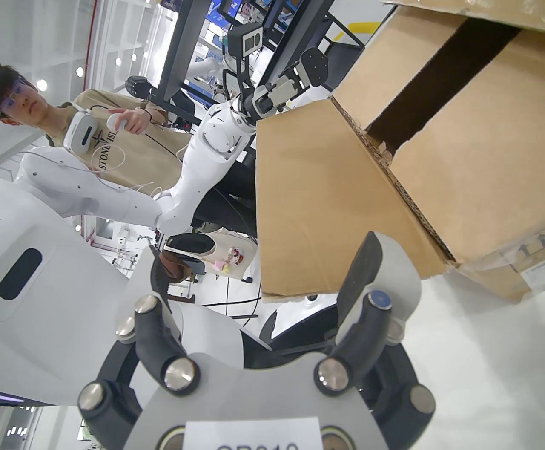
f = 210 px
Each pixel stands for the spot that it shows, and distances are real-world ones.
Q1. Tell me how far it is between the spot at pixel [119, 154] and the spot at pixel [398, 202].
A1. about 90.9 centimetres

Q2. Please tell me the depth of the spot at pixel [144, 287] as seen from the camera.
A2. about 8.6 centimetres

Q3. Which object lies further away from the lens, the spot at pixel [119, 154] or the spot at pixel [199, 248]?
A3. the spot at pixel [199, 248]

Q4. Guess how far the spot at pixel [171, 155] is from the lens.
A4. about 80.3 centimetres

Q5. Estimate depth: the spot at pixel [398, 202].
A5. about 16.5 centimetres

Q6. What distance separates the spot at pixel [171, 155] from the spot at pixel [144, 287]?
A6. about 85.1 centimetres

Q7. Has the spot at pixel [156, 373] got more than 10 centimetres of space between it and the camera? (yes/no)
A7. no

